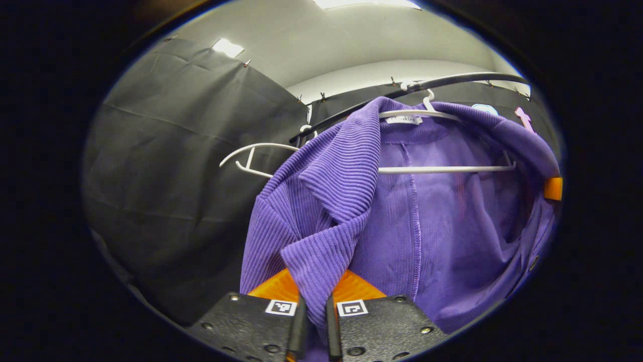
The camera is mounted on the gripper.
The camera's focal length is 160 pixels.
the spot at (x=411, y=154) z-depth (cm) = 17.7
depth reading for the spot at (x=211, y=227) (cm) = 50.6
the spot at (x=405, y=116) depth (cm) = 17.2
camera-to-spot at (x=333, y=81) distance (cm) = 183.5
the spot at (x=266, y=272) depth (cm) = 11.5
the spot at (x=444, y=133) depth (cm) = 16.2
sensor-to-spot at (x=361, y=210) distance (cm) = 11.2
